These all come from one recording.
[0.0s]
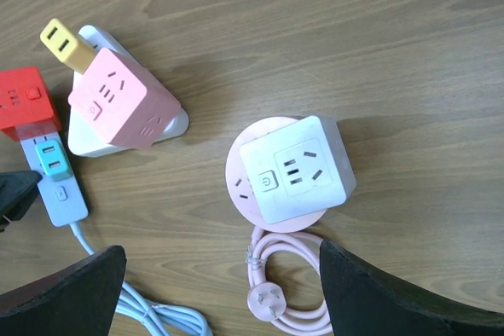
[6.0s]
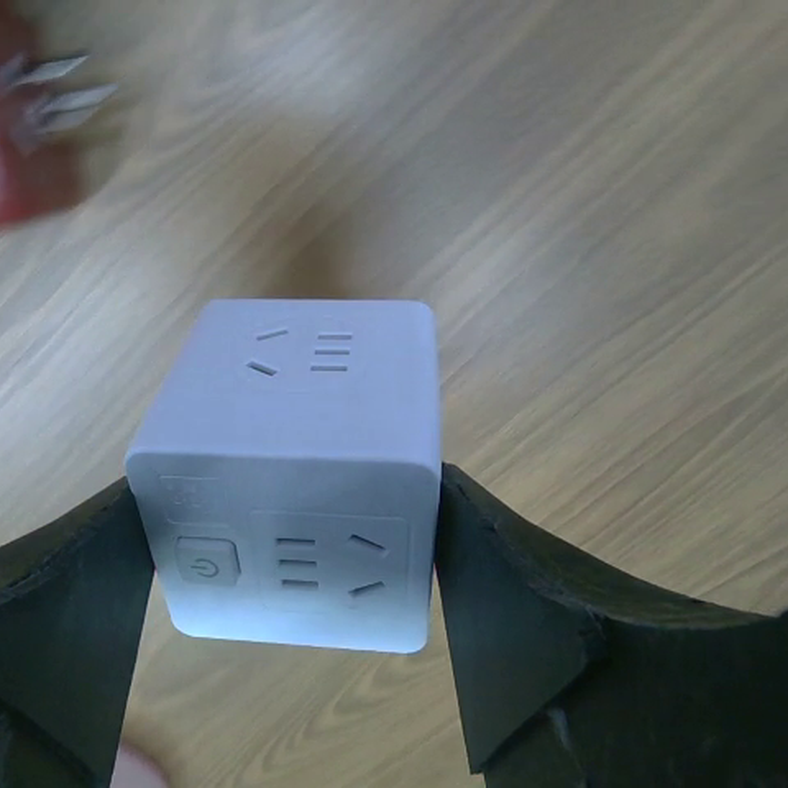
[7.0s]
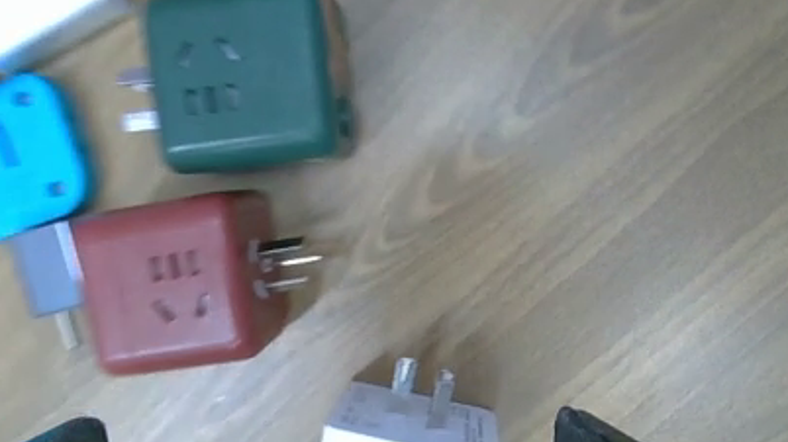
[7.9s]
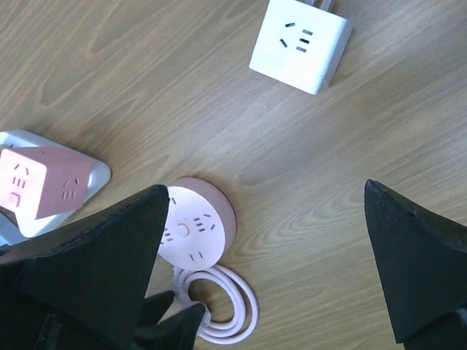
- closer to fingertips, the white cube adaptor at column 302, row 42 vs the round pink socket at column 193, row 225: white cube adaptor
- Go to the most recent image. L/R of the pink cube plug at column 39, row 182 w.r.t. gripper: left
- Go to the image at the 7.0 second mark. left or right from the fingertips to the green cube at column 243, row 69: left
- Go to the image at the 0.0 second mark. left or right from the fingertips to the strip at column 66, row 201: left
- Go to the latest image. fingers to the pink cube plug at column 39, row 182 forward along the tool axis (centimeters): 10.2
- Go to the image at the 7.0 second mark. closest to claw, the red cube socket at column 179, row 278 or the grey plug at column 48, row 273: red cube socket
